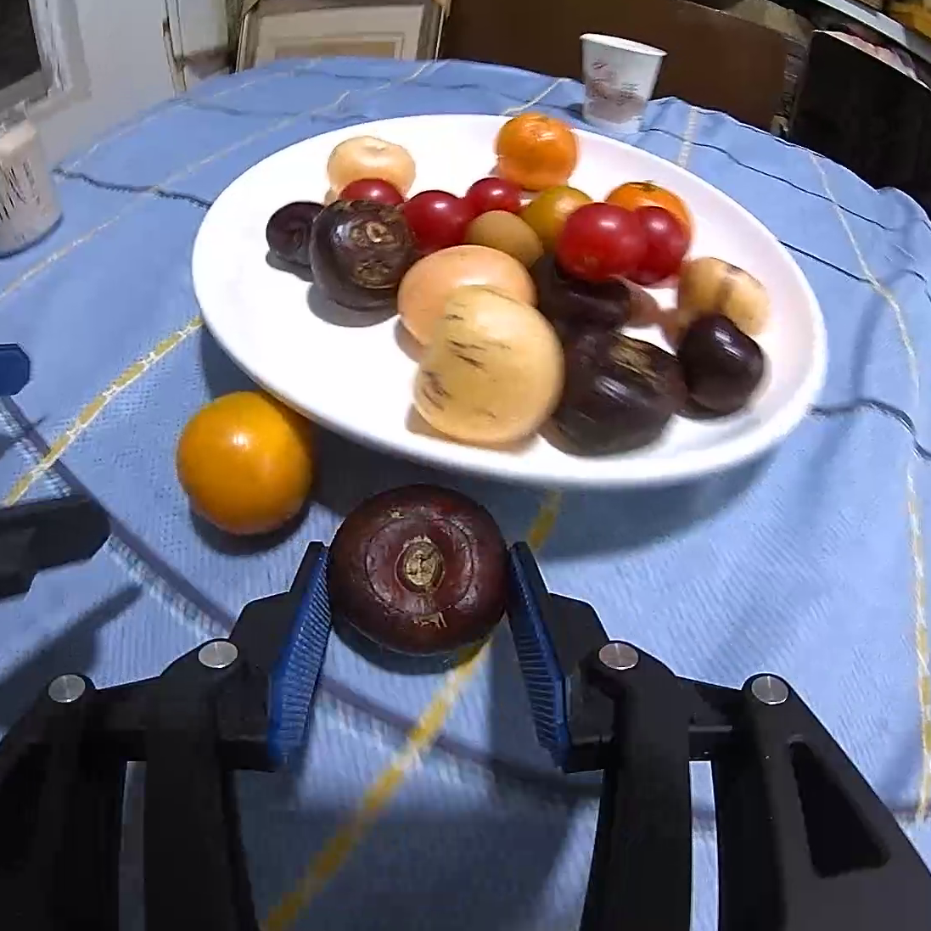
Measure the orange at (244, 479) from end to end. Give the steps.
Physical span: about 3.7 cm
Opposite edges: (239, 392), (248, 534)
Span in the image = sqrt((248 - 239)^2 + (534 - 392)^2) = 142 px
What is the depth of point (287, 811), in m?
0.094
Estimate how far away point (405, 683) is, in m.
0.117
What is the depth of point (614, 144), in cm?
25.9
